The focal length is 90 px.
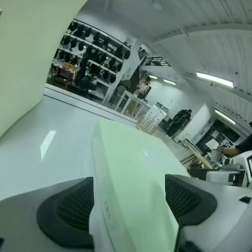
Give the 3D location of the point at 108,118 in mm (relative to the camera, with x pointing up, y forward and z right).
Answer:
(32, 385, -73)

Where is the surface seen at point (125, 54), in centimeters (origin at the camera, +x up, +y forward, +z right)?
(204.7, 236.6, -2.2)

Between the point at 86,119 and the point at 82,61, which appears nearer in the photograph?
the point at 86,119

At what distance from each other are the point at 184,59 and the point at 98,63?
2.944 m

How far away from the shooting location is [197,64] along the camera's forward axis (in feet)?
7.857

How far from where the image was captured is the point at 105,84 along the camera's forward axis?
2.733 m

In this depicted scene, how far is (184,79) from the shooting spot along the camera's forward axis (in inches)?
142.02

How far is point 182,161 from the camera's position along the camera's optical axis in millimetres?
1419

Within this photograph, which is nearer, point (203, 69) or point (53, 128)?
point (53, 128)

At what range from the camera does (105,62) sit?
2.437 m

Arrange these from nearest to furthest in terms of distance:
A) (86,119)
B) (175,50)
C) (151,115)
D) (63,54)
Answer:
(86,119) → (151,115) → (63,54) → (175,50)

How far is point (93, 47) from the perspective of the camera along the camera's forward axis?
2.047 m

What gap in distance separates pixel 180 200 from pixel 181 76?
4.786 metres

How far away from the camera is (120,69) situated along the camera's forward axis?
8.356ft

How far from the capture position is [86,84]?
223.1 centimetres

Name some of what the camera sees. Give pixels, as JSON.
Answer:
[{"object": "green box", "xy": [134, 162]}]

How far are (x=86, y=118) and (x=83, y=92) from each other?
2597 mm

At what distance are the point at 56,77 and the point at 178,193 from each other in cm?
279.5
